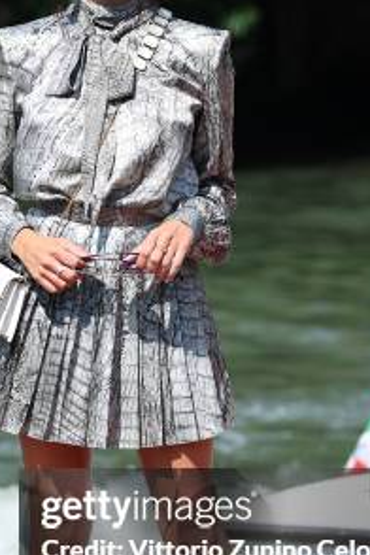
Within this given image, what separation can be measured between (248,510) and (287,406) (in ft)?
42.8

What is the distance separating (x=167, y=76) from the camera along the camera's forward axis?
8.24 meters

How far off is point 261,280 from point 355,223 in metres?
7.97

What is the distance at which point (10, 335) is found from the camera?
812 cm

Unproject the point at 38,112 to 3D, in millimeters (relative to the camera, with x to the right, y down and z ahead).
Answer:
(-247, -279, 8235)

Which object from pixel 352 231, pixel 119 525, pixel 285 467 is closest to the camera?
pixel 119 525

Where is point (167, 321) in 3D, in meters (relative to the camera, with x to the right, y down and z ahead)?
(-0.03, 0.07, 8.17)

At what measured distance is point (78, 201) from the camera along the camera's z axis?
26.9 feet

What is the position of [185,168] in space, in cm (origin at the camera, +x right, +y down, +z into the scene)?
(0, -18, 832)

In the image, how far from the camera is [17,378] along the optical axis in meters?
8.18

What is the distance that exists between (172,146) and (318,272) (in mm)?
30613

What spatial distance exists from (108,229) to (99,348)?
0.68 ft

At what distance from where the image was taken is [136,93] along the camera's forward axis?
27.0 feet

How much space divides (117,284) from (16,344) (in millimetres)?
212

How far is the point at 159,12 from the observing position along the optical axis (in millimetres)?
8355

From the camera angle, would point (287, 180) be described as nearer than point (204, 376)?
No

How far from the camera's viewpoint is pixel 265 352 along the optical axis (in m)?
31.1

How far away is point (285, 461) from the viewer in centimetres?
2363

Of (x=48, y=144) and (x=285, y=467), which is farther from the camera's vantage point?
(x=285, y=467)

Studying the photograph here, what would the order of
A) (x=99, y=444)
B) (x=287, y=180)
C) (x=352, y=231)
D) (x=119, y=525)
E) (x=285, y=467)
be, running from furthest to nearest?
(x=287, y=180) → (x=352, y=231) → (x=285, y=467) → (x=119, y=525) → (x=99, y=444)

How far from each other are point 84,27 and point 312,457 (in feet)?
50.9

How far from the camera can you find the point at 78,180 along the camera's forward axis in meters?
8.18

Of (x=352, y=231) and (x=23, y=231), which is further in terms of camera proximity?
(x=352, y=231)
